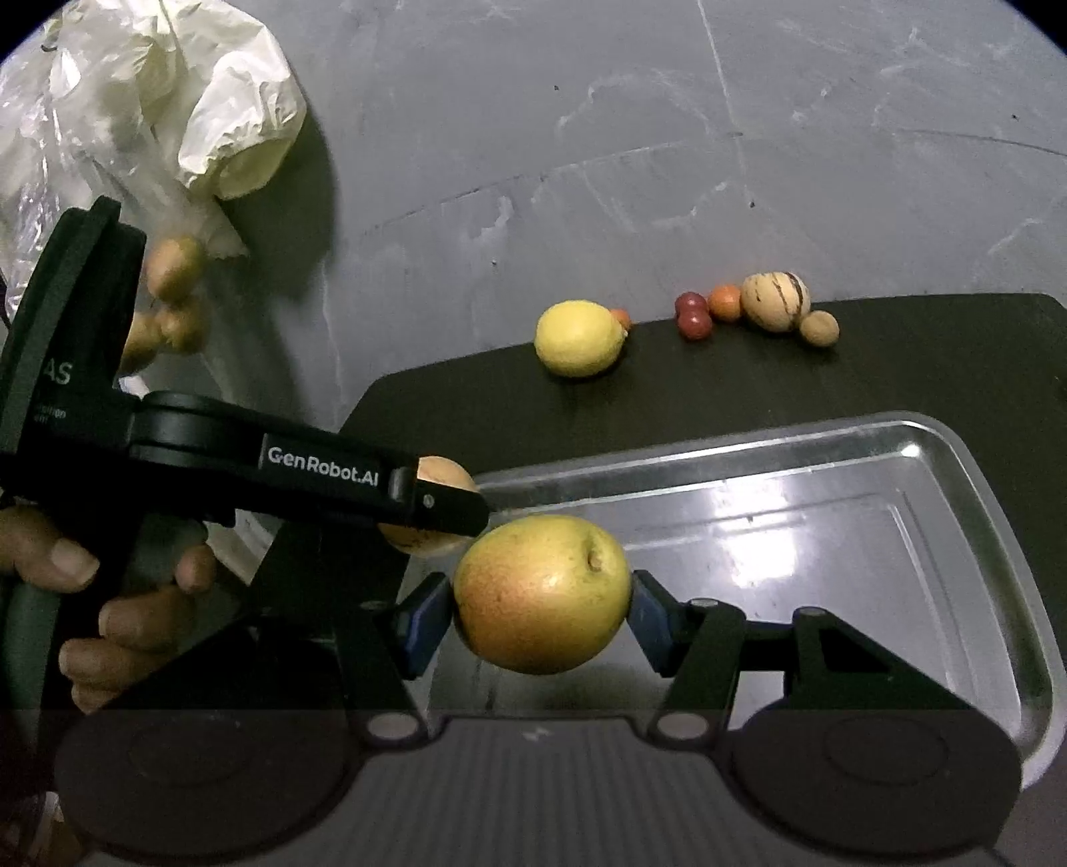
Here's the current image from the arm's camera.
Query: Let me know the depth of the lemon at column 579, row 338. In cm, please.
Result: Relative to the camera, the lemon at column 579, row 338 sits at a depth of 31.9 cm.
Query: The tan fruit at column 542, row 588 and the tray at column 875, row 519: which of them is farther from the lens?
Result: Comparing the tan fruit at column 542, row 588 with the tray at column 875, row 519, the object at greater depth is the tray.
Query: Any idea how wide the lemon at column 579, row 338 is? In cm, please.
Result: The estimated width of the lemon at column 579, row 338 is 5.9 cm.
